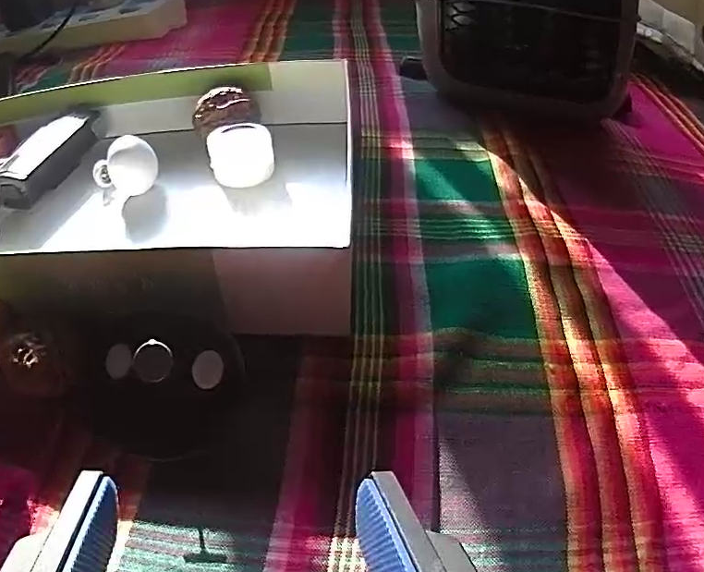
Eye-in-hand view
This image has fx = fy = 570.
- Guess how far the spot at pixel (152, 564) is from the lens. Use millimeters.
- 121 millimeters
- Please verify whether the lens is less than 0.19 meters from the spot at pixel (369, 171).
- No
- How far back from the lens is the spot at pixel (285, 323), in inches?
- 6.7 inches
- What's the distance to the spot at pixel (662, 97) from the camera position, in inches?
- 13.5 inches
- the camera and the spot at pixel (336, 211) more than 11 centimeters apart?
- Yes
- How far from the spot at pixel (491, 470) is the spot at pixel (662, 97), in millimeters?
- 329 millimeters
